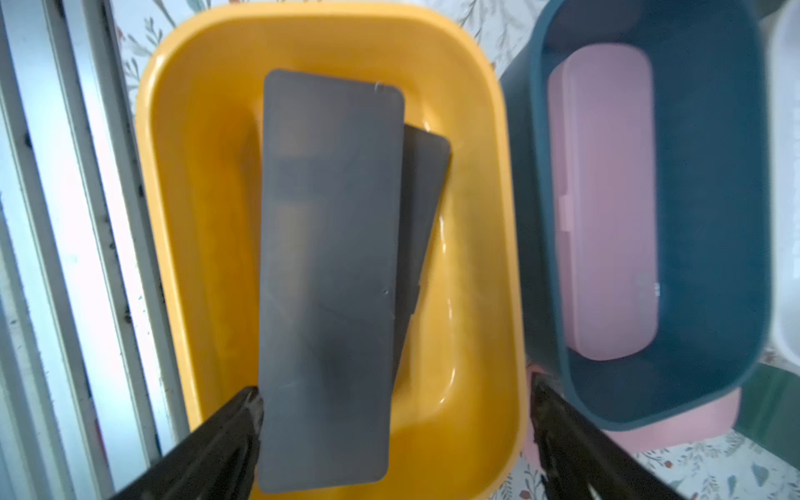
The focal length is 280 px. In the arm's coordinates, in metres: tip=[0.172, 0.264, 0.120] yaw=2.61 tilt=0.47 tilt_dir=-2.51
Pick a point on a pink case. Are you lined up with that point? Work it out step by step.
Pink case: at (601, 82)
Where the gripper would land: (378, 345)
Error right in the image ≈ 0.164 m
Error up in the image ≈ 0.158 m
Image right, in the arm's axes = (cos(yaw), sin(yaw)) = (cos(2.61), sin(2.61)) = (-0.862, 0.507)
Image up, in the arm's axes = (-sin(yaw), cos(yaw)) = (-0.507, -0.862)
Move = error right × image right + error up × image up = 0.164 × (-0.862, 0.507) + 0.158 × (-0.507, -0.862) = (-0.221, -0.053) m
New position = tip + move = (0.172, 0.264) + (-0.221, -0.053) = (-0.049, 0.211) m
Length of the move = √((-0.221)² + (-0.053)²) = 0.227 m
Lined up (within 0.02 m)? 0.227 ≥ 0.02, so no
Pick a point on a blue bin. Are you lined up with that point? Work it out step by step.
Blue bin: at (698, 40)
Where the gripper would land: (378, 345)
Error right in the image ≈ 0.217 m
Error up in the image ≈ 0.179 m
Image right, in the arm's axes = (cos(yaw), sin(yaw)) = (cos(2.61), sin(2.61)) = (-0.862, 0.507)
Image up, in the arm's axes = (-sin(yaw), cos(yaw)) = (-0.507, -0.862)
Move = error right × image right + error up × image up = 0.217 × (-0.862, 0.507) + 0.179 × (-0.507, -0.862) = (-0.278, -0.044) m
New position = tip + move = (0.172, 0.264) + (-0.278, -0.044) = (-0.106, 0.220) m
Length of the move = √((-0.278)² + (-0.044)²) = 0.281 m
Lined up (within 0.02 m)? 0.281 ≥ 0.02, so no
